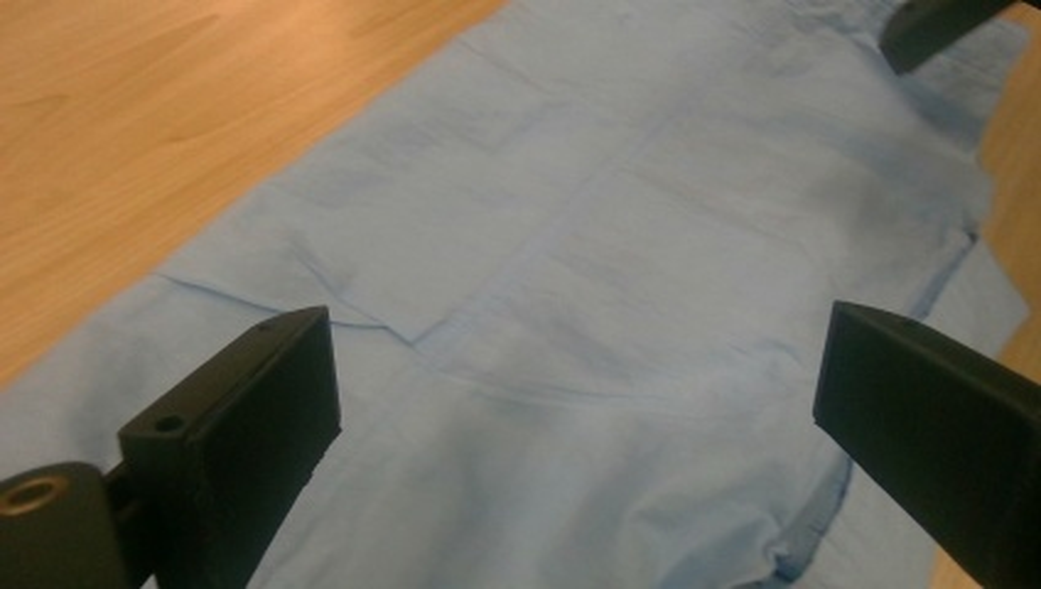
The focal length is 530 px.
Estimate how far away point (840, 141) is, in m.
0.234
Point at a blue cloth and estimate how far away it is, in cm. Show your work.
Location: (580, 231)
Edge pixels: (123, 294), (941, 294)
Apparent size = 941 − 123 = 818 px
Real size ≈ 28.8 cm
Depth = focal length × real size ÷ apparent size = 530 × 28.8 ÷ 818 = 18.7 cm
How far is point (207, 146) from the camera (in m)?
0.209
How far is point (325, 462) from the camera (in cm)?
16.2
